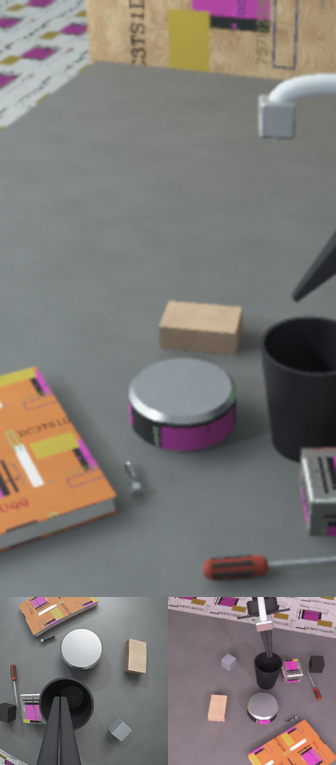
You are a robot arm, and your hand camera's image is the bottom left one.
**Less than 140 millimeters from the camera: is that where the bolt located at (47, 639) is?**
No

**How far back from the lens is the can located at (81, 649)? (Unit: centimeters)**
20.9 centimeters.

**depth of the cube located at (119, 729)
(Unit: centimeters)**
Roughly 21.1 centimeters from the viewpoint.

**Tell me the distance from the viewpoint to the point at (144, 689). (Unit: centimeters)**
Close to 24.5 centimeters.

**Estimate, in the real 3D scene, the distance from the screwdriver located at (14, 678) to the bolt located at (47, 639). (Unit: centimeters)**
The distance is about 12.1 centimeters.

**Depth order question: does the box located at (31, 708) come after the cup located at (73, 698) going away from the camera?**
No

